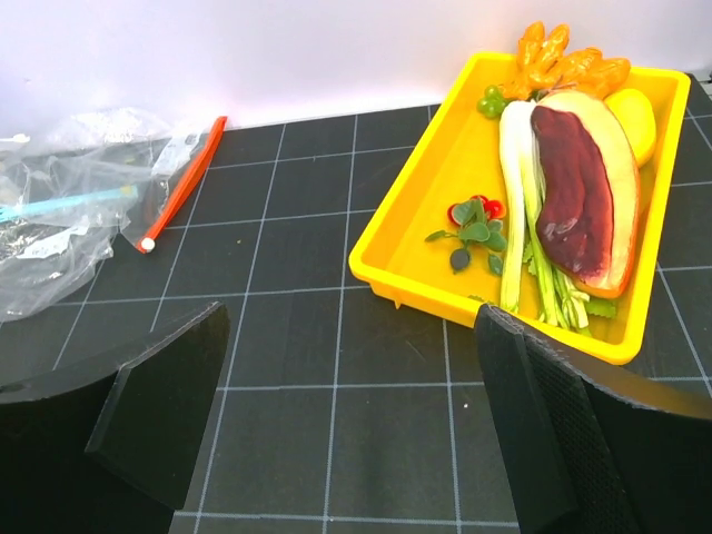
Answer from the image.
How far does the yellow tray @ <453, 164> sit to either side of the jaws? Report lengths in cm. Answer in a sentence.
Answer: My estimate is 11.9 centimeters to the right.
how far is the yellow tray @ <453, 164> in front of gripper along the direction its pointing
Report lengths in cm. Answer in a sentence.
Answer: The yellow tray @ <453, 164> is 36.0 centimeters ahead.
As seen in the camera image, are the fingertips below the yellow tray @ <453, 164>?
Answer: Yes.
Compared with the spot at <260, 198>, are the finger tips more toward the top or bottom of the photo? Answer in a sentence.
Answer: The finger tips are closer to the bottom edge than the spot at <260, 198>.
